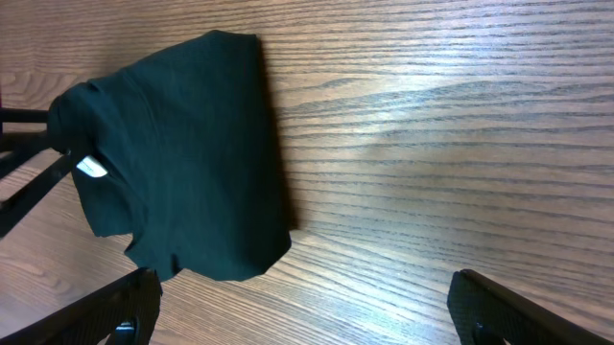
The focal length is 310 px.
What is the depth value of pixel (113, 133) (inches)?
9.0

Is pixel (507, 47) further back in the scene than pixel (208, 246)? (yes/no)
no

Which is the far one, pixel (70, 16) or pixel (340, 40)?
pixel (70, 16)

i need the depth for pixel (576, 39)
[inches]
6.4

In the actual world, pixel (340, 40) is how far from pixel (507, 47) (inches)?
3.9

